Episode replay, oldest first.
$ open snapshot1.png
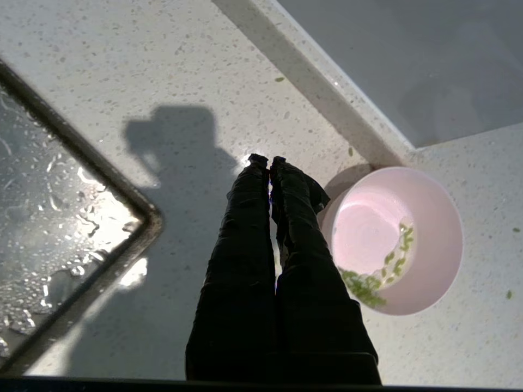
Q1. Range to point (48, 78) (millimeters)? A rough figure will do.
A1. 264 mm

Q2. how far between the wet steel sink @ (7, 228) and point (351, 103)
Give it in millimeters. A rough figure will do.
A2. 407 mm

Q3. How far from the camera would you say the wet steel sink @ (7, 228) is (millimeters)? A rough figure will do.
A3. 399 mm

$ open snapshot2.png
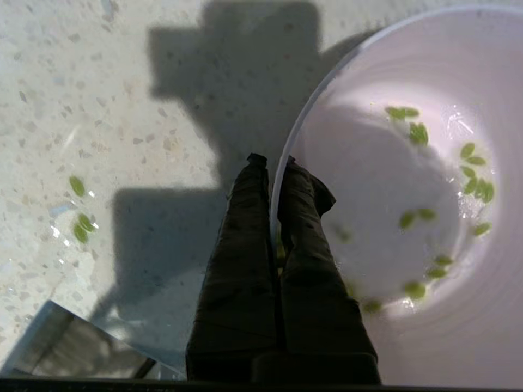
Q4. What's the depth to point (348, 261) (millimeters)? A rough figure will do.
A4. 172 mm

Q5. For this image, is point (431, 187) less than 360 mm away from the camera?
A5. yes

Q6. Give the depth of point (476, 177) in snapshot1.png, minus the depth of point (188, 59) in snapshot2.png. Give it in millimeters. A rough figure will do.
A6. 260 mm

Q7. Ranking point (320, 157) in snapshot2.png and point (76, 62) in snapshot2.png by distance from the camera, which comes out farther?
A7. point (320, 157) in snapshot2.png

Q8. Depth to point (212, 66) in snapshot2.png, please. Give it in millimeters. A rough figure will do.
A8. 141 mm

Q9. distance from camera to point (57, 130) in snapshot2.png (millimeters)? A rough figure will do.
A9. 132 mm

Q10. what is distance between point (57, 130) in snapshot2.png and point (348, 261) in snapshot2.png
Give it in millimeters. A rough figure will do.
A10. 139 mm

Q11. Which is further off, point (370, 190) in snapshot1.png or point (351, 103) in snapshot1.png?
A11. point (370, 190) in snapshot1.png

